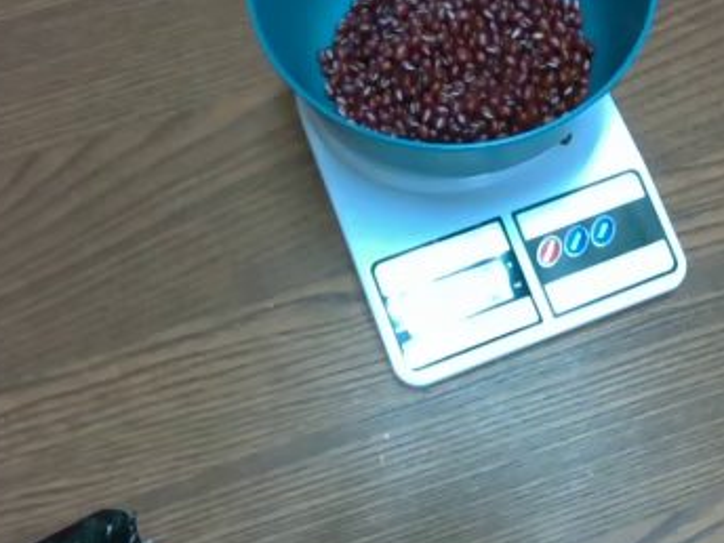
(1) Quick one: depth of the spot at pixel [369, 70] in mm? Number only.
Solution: 329
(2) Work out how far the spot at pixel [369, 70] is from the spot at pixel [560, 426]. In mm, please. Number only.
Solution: 191
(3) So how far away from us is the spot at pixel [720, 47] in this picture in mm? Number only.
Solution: 365
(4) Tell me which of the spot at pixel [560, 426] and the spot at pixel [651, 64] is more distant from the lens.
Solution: spot at pixel [651, 64]
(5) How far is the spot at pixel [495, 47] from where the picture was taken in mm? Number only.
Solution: 320
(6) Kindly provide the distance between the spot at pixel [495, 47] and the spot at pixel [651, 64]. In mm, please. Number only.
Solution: 110
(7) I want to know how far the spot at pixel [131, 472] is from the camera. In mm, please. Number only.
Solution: 337
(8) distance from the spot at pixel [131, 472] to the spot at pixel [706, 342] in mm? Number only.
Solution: 284
